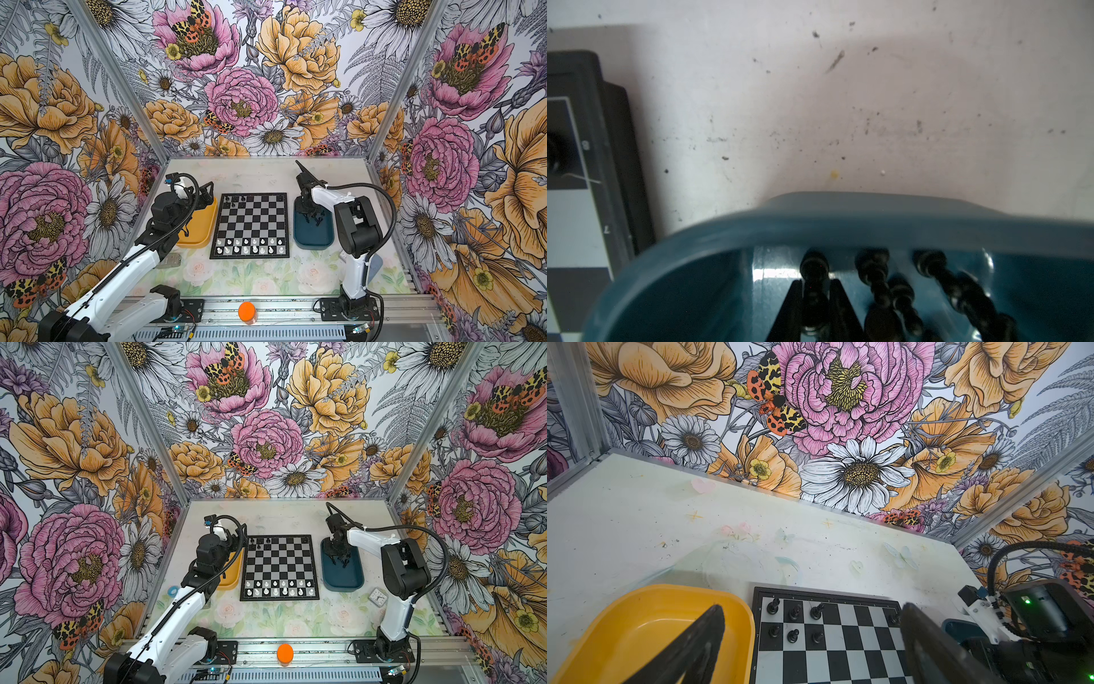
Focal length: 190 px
Looking down from my wrist, is the yellow tray at (635, 608) off to my left? Return a boolean. Answer: true
Tell me the along-axis distance from the gripper's tips to the yellow tray at (635, 608). Answer: Something like 3.9 inches.
